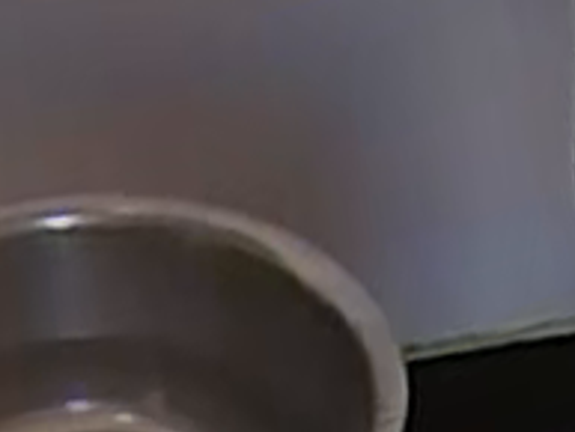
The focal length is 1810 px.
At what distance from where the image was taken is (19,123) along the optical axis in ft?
4.146

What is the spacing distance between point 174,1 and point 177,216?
514 millimetres

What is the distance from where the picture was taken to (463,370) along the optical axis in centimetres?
122.4

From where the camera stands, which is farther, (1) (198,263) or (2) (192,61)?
(2) (192,61)

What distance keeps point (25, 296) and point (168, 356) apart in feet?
0.209

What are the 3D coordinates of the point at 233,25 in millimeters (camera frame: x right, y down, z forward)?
(-35, -123, 1174)

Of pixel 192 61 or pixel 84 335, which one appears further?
pixel 192 61

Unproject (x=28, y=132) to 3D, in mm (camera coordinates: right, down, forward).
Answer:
(-183, -59, 1272)

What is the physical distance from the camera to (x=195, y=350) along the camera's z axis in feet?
2.386

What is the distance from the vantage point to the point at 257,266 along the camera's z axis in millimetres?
677

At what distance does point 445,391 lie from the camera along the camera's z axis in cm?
123.4

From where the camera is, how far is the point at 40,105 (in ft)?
4.035

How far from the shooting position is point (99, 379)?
2.429 ft

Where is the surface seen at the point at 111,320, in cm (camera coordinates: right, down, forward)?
(-7.2, 4.3, 73.7)

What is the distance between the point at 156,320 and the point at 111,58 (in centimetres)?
49.7

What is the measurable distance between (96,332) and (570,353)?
1.833 ft

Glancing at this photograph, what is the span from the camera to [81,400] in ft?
2.413

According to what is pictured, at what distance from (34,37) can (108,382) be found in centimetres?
44.8

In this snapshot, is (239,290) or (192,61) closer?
(239,290)

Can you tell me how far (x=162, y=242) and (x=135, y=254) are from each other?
0.015 m

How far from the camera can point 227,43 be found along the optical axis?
118.3 cm
